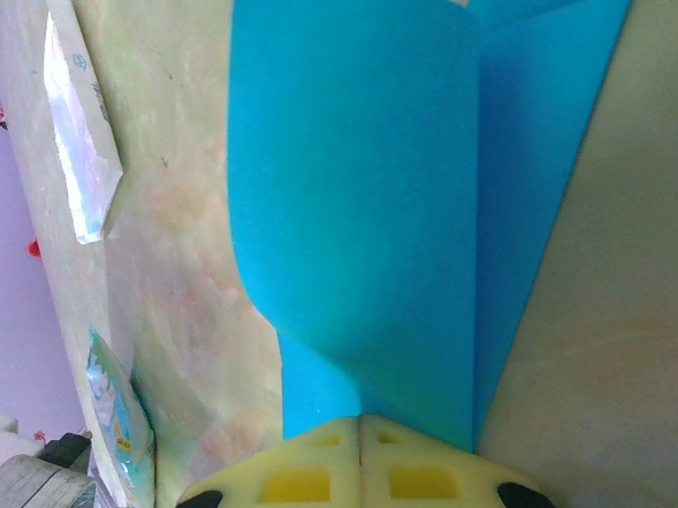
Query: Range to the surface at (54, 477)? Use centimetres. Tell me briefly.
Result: Along the camera's viewing axis, the surface at (54, 477) is 12.4 cm out.
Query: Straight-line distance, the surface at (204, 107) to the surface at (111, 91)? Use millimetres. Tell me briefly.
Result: The distance separating the surface at (204, 107) and the surface at (111, 91) is roughly 89 mm.
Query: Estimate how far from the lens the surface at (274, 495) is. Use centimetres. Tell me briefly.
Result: The distance from the camera to the surface at (274, 495) is 7.2 cm.
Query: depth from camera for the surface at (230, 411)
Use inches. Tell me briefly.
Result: The surface at (230, 411) sits 6.2 in from the camera.
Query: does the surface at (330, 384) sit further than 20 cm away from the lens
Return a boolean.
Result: false
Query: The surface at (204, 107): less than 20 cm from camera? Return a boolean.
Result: true
